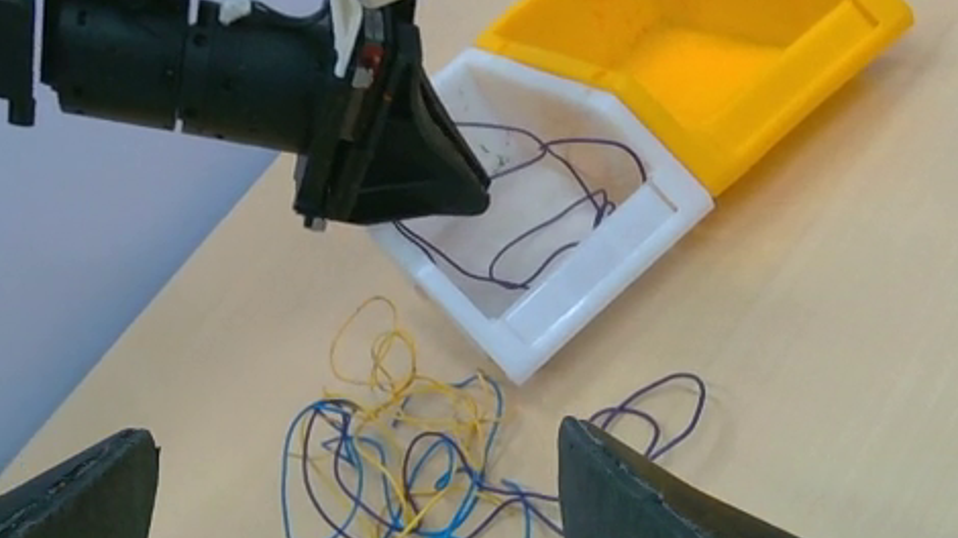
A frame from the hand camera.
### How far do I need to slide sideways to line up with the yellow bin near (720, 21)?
right 20.3 centimeters

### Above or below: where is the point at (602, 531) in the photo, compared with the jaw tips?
below

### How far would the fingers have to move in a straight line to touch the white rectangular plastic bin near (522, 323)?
22.5 centimeters

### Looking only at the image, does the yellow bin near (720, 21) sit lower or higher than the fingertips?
higher

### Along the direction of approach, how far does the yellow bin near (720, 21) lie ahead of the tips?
35.7 centimeters

